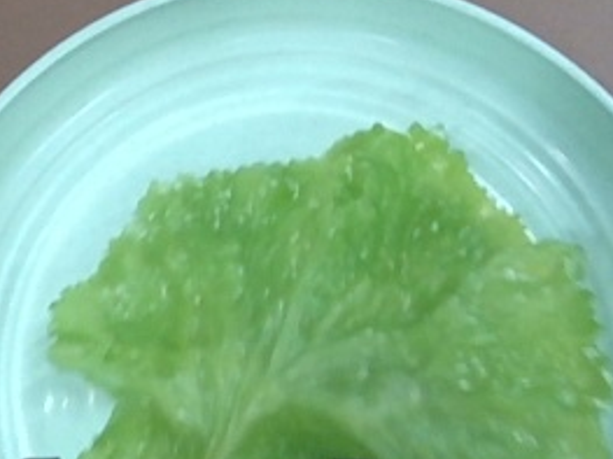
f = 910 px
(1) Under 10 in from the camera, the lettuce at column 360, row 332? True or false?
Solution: true
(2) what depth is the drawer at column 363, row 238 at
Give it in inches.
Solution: I'd need a view that shows the drawer, and this one doesn't.
